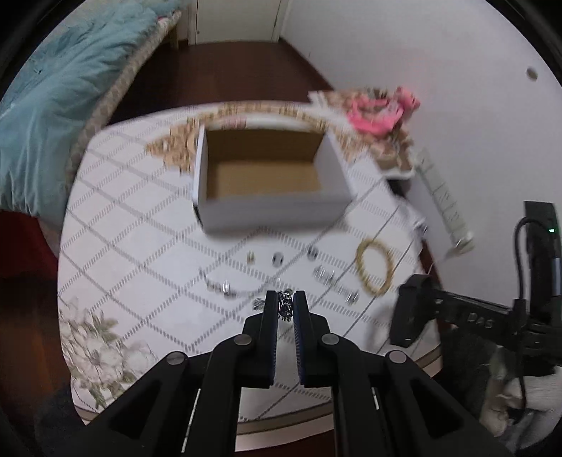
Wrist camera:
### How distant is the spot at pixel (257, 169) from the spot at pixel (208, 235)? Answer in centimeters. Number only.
12.5

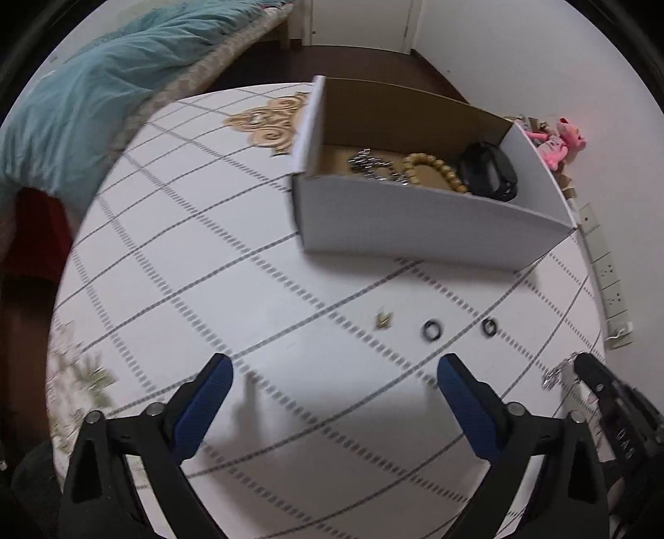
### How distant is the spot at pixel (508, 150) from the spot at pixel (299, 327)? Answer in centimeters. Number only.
22.8

